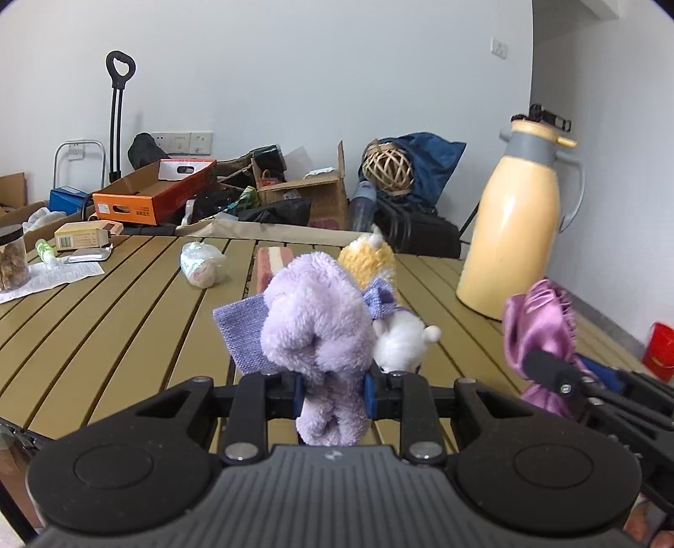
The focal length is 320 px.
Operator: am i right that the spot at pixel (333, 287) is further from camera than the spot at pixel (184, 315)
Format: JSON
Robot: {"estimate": false}
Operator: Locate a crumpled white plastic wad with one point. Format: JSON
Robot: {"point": [202, 263]}
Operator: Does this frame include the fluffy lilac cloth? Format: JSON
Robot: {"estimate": true}
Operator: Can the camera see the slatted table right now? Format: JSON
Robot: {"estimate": true}
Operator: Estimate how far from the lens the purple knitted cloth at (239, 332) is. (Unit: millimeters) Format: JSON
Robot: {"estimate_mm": 219}
